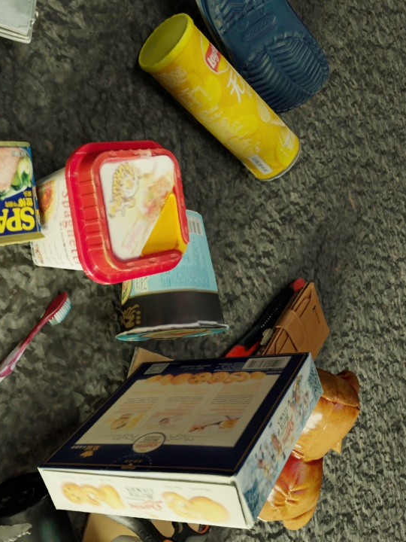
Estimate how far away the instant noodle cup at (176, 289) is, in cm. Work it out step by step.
Opposite edges: (187, 210), (186, 337)
Real size parallel to the image plane ≈ 12.7 cm
Size in the image = √((187 - 186)² + (337 - 210)²) = 127 px
Focal length ≈ 690 px
Depth = focal length × real size / size in the image = 690 × 12.7 / 127 = 69.0 cm
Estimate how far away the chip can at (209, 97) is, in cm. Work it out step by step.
Opposite edges: (153, 30), (290, 167)
Real size parallel to the image plane ≈ 21.7 cm
Size in the image = √((290 - 153)² + (167 - 30)²) = 194 px
Depth = focal length × real size / size in the image = 690 × 21.7 / 194 = 77.2 cm
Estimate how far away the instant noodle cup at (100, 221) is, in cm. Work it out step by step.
Opposite edges: (31, 243), (188, 242)
Real size parallel to the image plane ≈ 14.0 cm
Size in the image = √((188 - 31)² + (243 - 242)²) = 157 px
Depth = focal length × real size / size in the image = 690 × 14.0 / 157 = 61.5 cm
